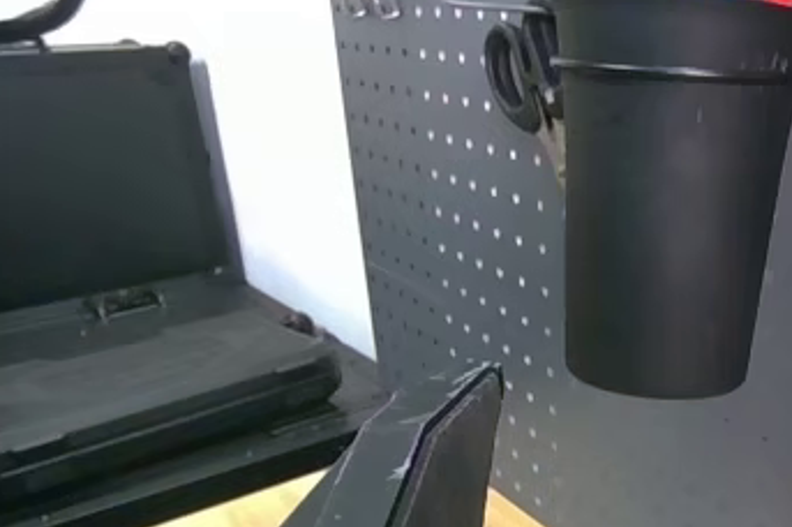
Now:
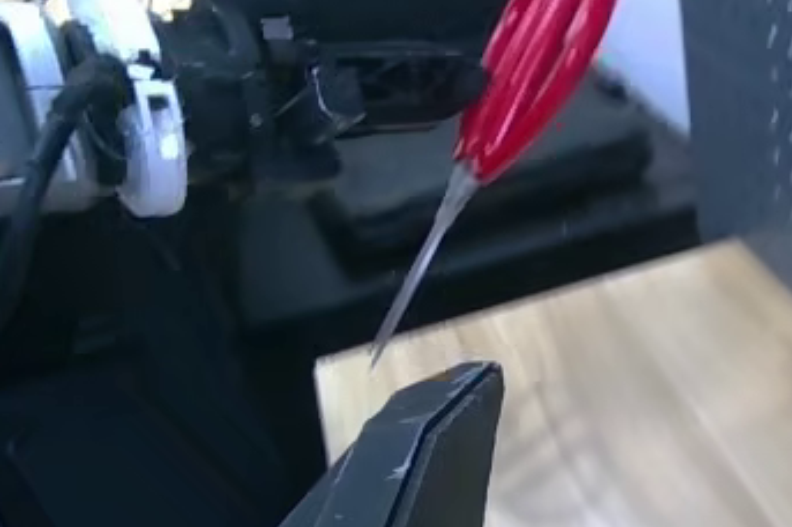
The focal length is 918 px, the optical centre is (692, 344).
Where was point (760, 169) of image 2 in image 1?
[439, 367]
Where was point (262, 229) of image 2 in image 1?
out of view
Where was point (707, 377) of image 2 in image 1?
out of view
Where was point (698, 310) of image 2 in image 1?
hidden
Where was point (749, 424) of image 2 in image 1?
out of view
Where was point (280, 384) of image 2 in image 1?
out of view
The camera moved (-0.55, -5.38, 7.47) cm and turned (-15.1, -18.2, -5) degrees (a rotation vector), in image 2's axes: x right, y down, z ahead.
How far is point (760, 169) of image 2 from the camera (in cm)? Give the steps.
Match in image 1: (439, 367)
Lens distortion: small
Corrected for the turn = (439, 367) rotated by (15.1, 18.2, 5) degrees = (745, 113)
Disparity in y = 113 - 169 = -56 px
Pixels from centre = 113 - 344 = -231 px
Depth = (focal length * move down - pixels from centre * move ahead) / disparity = (918 * (-5.38) - (-231) * 7.47) / (-56) = (-4938.84 - (-1725.57)) / (-56) = -3213.27 / (-56) = 57.4 cm
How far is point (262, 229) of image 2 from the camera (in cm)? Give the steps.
Match in image 1: out of view, so can't triangulate
Estimated depth: about 93.8 cm
